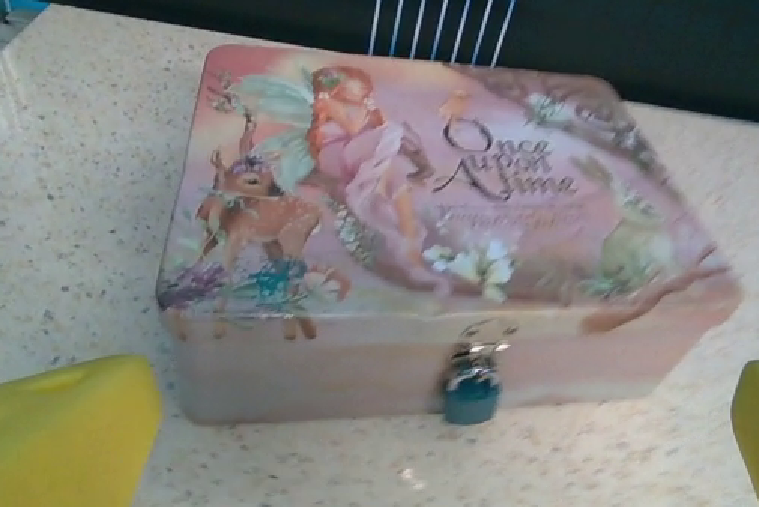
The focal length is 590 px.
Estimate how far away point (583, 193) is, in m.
0.289
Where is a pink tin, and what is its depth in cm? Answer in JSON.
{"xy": [451, 220], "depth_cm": 25.8}
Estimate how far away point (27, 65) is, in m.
0.404
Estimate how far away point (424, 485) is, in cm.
25.4
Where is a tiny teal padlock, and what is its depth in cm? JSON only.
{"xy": [471, 393], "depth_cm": 24.7}
